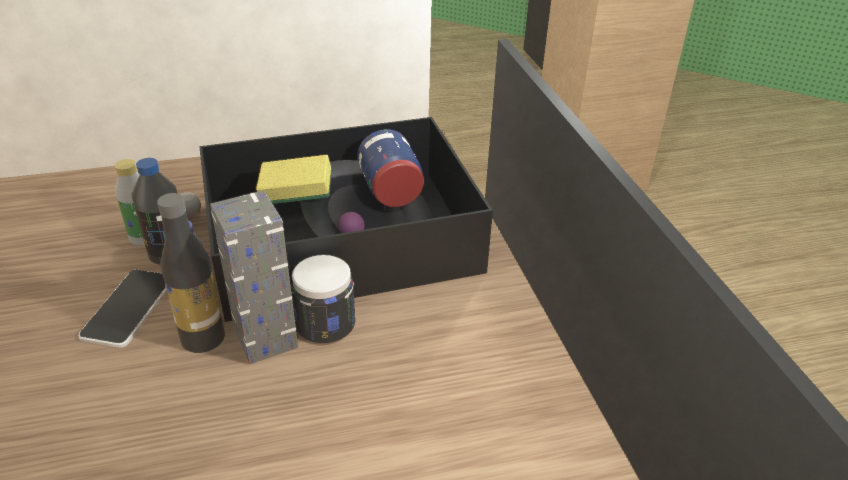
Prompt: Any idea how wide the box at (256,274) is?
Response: About 7.8 cm.

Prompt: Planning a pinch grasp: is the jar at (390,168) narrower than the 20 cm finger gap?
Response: Yes.

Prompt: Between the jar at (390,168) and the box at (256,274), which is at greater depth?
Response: The jar.

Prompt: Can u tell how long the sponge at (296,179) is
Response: About 11.2 cm.

